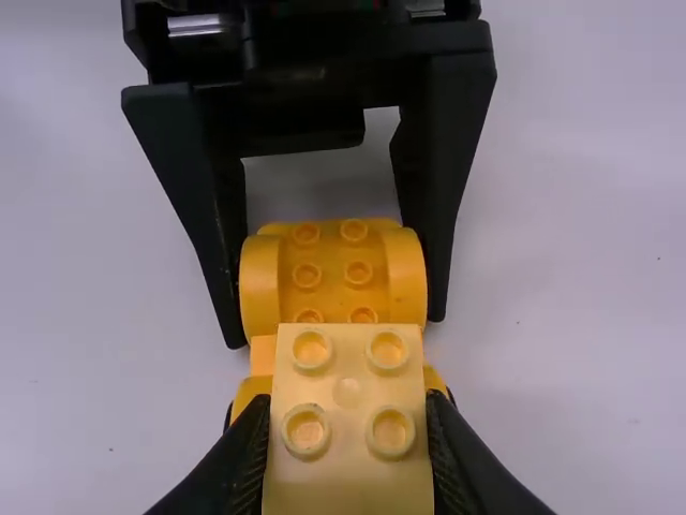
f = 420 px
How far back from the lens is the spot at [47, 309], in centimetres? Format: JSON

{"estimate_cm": 15.3}

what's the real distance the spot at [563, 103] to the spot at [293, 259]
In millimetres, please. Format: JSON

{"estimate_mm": 162}

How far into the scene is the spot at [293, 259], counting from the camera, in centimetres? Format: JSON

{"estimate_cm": 13.2}

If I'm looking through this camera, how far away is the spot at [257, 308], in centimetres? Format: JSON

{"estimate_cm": 12.2}

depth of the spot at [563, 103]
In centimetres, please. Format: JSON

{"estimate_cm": 20.4}

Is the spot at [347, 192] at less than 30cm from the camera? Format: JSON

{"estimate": true}

